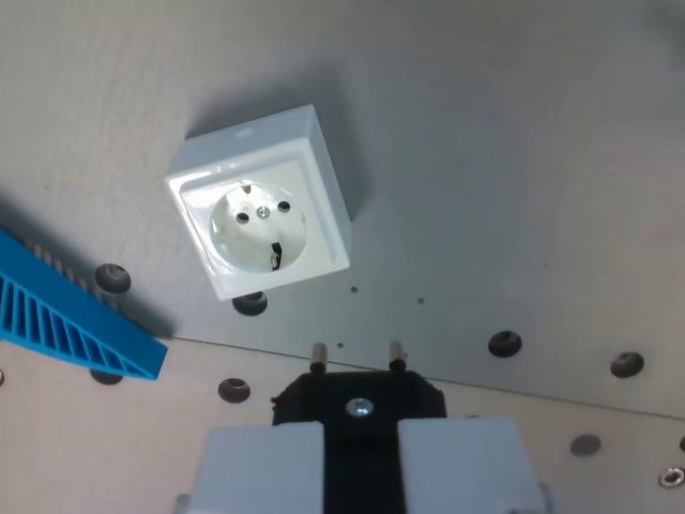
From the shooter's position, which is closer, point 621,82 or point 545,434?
point 621,82

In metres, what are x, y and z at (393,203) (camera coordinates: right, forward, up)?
(0.026, 0.314, 0.031)

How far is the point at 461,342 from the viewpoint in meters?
0.353

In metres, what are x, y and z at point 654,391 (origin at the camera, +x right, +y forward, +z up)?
(0.176, 0.371, -0.069)

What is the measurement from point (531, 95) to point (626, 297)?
121 mm

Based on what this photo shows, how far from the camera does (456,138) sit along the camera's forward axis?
0.982ft

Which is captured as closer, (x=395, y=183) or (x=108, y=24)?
(x=108, y=24)

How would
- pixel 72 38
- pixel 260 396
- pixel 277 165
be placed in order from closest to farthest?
pixel 277 165 → pixel 72 38 → pixel 260 396

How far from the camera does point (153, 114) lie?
29.2 cm

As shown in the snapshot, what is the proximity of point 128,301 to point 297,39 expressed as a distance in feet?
0.511

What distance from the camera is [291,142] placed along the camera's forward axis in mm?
254

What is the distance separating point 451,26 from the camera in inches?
10.89

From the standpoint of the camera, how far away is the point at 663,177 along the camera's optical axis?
1.018 feet

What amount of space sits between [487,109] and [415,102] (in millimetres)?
32

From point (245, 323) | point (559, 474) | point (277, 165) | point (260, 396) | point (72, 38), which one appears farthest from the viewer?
point (559, 474)

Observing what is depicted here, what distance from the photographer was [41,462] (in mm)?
393

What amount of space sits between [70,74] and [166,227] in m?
0.078

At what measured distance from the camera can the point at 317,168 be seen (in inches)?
10.15

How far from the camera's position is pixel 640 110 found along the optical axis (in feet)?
0.968

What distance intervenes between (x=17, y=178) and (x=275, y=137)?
5.11 inches

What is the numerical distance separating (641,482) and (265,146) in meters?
0.313

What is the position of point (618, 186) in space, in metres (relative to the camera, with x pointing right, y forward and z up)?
(0.131, 0.312, 0.038)
